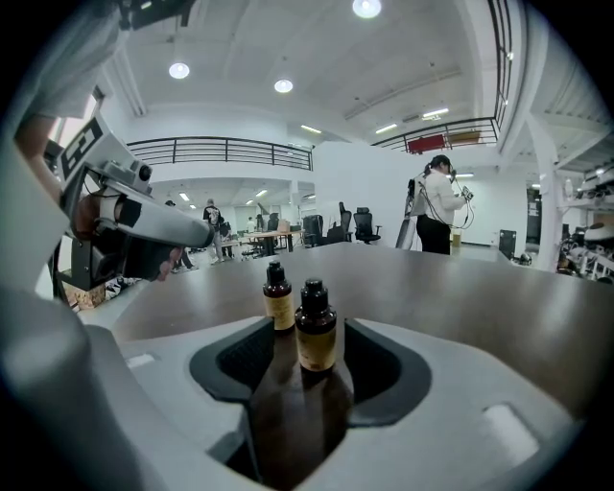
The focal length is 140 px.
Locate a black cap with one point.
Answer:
(315, 293)

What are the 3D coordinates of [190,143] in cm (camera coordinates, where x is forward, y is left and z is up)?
(274.2, 321.2, 286.6)

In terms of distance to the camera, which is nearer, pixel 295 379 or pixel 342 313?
pixel 295 379

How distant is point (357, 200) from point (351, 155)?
127.8 centimetres

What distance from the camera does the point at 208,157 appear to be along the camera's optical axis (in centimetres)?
318.7

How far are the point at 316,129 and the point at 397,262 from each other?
6862mm

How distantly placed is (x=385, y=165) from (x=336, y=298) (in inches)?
149.48

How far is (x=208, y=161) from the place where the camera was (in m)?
3.07

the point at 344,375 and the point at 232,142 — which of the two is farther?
the point at 232,142

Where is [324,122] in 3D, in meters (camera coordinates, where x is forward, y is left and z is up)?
(5.052, -0.668, 5.463)

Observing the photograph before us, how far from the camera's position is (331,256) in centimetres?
46.1

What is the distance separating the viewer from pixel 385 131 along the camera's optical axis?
5.57 m

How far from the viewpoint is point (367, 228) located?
3424 mm

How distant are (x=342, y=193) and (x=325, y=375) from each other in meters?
4.34

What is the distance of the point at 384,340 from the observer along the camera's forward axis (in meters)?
0.04

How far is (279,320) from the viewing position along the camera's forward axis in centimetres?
14.3

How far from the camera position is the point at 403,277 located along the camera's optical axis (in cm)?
26.3

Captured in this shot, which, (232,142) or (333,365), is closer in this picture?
(333,365)
